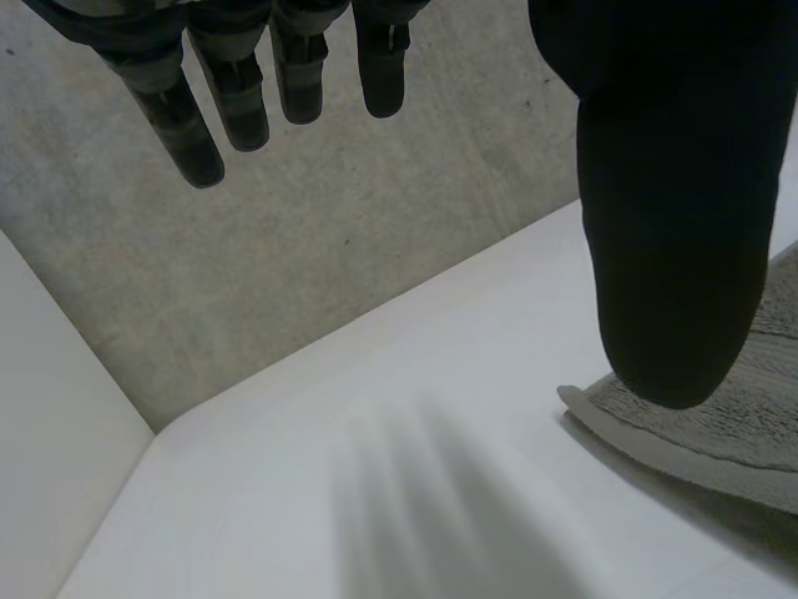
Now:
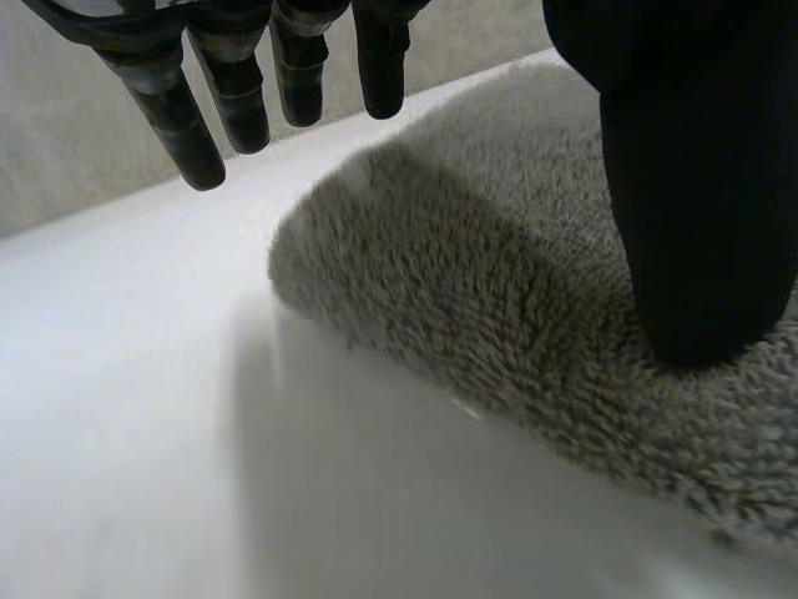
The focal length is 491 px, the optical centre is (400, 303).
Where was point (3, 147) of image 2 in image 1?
[184, 334]
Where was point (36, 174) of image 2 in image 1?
[209, 352]
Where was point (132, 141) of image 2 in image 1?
[286, 311]
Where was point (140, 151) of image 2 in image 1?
[292, 318]
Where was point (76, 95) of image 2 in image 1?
[241, 281]
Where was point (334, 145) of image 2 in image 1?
[470, 287]
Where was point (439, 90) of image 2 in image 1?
[553, 218]
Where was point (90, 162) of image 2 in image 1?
[251, 335]
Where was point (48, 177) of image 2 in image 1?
[217, 354]
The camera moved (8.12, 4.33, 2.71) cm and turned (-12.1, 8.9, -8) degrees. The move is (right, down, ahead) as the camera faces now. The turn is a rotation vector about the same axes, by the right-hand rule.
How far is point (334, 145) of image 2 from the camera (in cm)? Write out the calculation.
Same point in image 1: (470, 287)
Lens distortion: small
Without the rotation = (470, 287) rotated by (12.1, -8.9, 8) degrees = (403, 187)
Parallax in x = 403 − 334 = 69 px
Pixels from centre = 403 − 400 = 3 px
Depth = (focal length × move right − pixels from centre × move ahead) ÷ parallax = (491 × 8.12 − 3 × 2.71) ÷ 69 = (3986.92 − 8.13) ÷ 69 = 3978.79 ÷ 69 = 57.7 cm
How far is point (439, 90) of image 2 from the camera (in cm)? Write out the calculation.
Same point in image 1: (553, 218)
Lens distortion: small
Without the rotation = (553, 218) rotated by (12.1, -8.9, 8) degrees = (496, 129)
Parallax in x = 496 − 439 = 57 px
Pixels from centre = 496 − 400 = 96 px
Depth = (focal length × move right − pixels from centre × move ahead) ÷ parallax = (491 × 8.12 − 96 × 2.71) ÷ 57 = (3986.92 − 260.16) ÷ 57 = 3726.76 ÷ 57 = 65.4 cm
